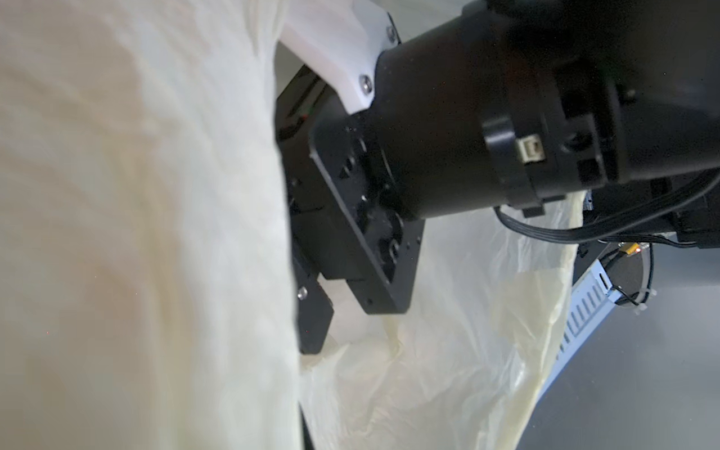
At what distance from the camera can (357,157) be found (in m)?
0.106

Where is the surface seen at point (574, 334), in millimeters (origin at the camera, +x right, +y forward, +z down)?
(199, 426, 97)

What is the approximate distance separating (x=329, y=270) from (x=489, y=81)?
0.061m

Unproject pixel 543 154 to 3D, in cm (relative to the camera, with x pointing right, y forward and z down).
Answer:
(4.2, 10.1, -1.6)

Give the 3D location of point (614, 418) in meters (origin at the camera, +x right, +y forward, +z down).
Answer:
(0.237, 0.439, 0.173)

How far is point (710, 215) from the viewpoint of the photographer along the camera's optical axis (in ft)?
1.195

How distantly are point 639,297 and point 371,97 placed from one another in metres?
0.488

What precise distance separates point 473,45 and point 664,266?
1.758 ft

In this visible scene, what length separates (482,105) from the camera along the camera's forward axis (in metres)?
0.099

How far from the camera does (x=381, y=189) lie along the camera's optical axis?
115 mm

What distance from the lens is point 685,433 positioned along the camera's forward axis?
1.621 ft

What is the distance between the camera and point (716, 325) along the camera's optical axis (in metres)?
0.562

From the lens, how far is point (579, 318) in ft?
1.420

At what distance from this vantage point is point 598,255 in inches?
18.04

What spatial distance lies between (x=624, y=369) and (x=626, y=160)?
0.437 m

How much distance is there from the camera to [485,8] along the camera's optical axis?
10.3 centimetres
